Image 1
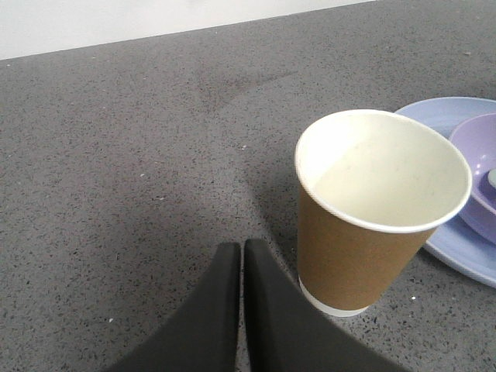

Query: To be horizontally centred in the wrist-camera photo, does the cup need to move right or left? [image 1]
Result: left
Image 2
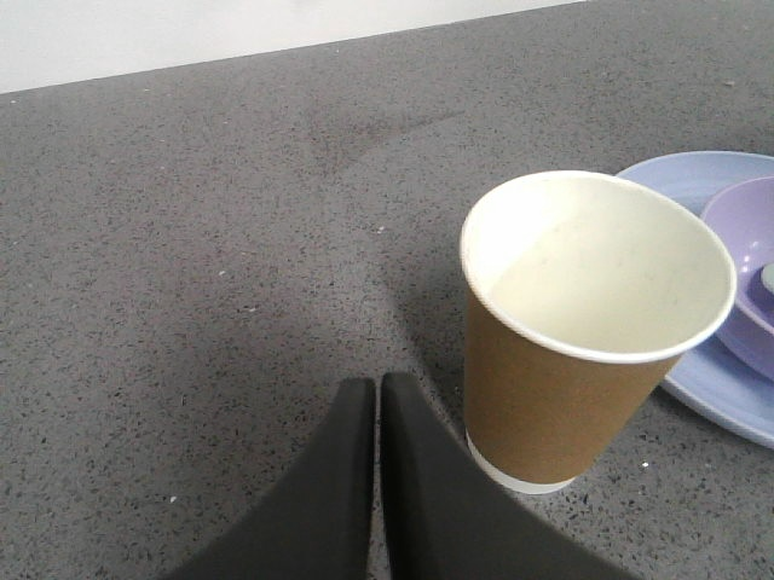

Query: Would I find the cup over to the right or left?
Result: right
